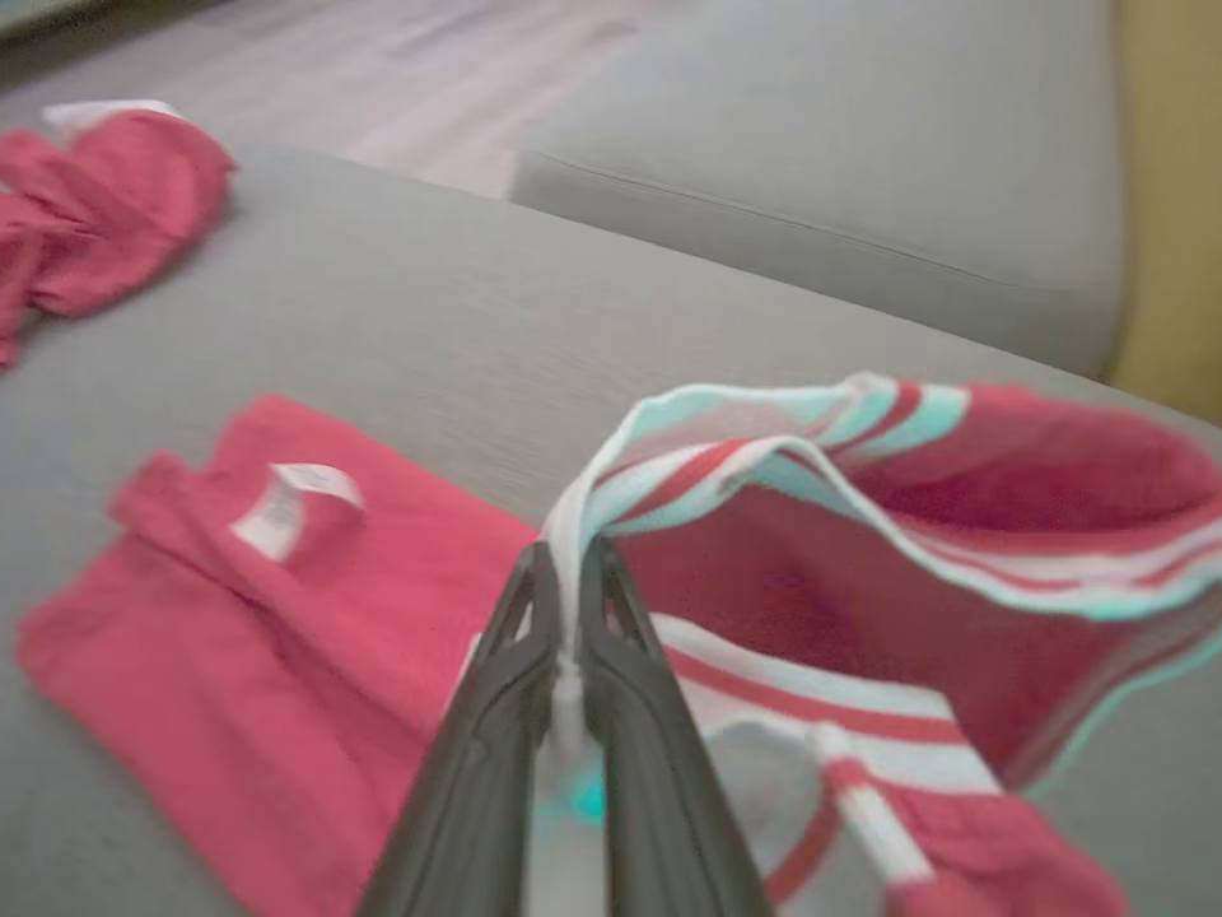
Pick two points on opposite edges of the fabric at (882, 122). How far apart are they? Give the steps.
Physical size ≈ 51.5 cm
Edge pixels: (634, 47), (1122, 196)
Size in pixels = √((1122 - 634)² + (196 - 47)²) = 510 px
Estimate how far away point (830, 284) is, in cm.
52.5
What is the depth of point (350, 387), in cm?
32.6
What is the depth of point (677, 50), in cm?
68.9
